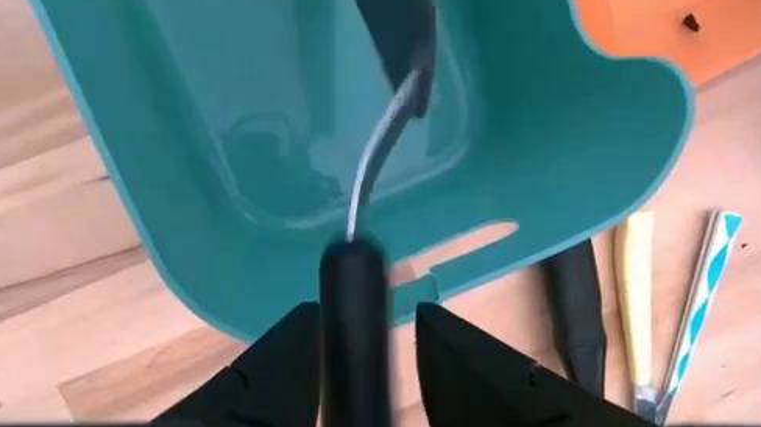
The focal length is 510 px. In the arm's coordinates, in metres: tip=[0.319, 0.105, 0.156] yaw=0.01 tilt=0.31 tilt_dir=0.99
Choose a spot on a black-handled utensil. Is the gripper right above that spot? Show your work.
Black-handled utensil: pixel (353, 293)
Going straight down, the gripper lands at: (370, 329)
Offset right in the picture ≈ -0.004 m
Offset up in the picture ≈ 0.008 m
Picture right, in the arm's axes = (cos(yaw), sin(yaw)) = (cos(0.01), sin(0.01)) = (1.000, 0.010)
Picture up, in the arm's axes = (-sin(yaw), cos(yaw)) = (-0.010, 1.000)
Move = offset right × picture right + offset up × picture up = -0.004 × (1.000, 0.010) + 0.008 × (-0.010, 1.000) = (-0.004, 0.008) m
New position = tip + move = (0.319, 0.105) + (-0.004, 0.008) = (0.315, 0.113) m
Length of the move = √((-0.004)² + 0.008²) = 0.009 m
Lined up (within 0.02 m)? 0.009 < 0.02, so yes
